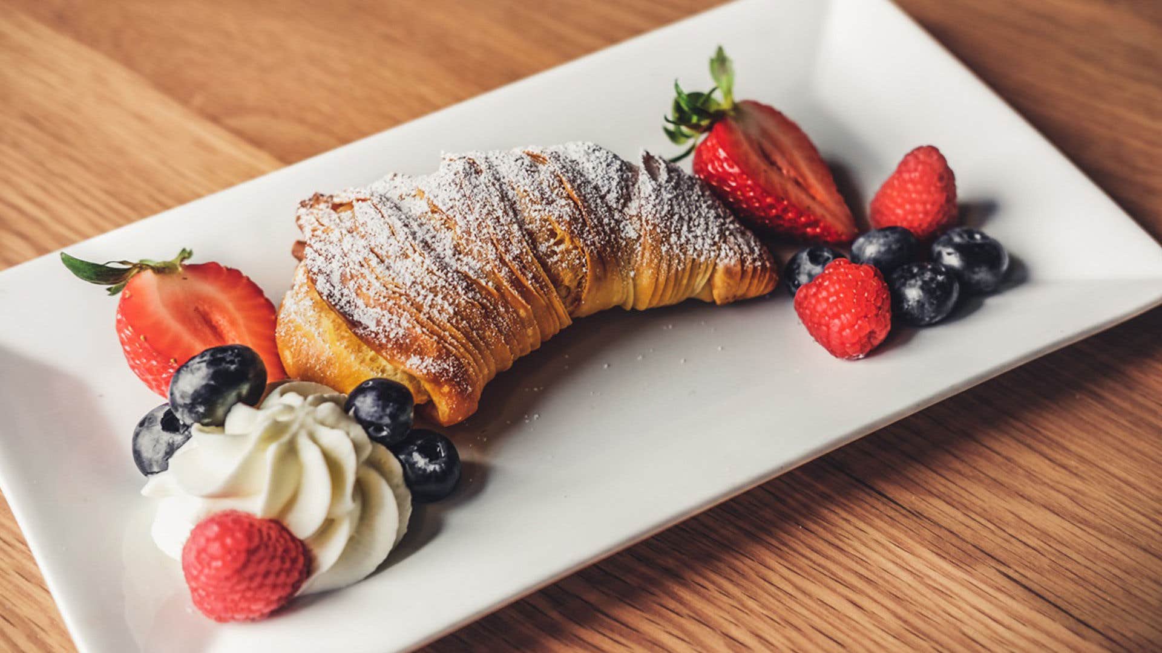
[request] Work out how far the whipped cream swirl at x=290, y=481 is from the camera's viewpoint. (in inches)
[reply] Estimated at 10.1 in.
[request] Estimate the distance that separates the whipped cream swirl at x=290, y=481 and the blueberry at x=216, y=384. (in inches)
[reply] I'd say 0.9 in.
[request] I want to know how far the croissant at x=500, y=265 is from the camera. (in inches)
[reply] 11.3 in.
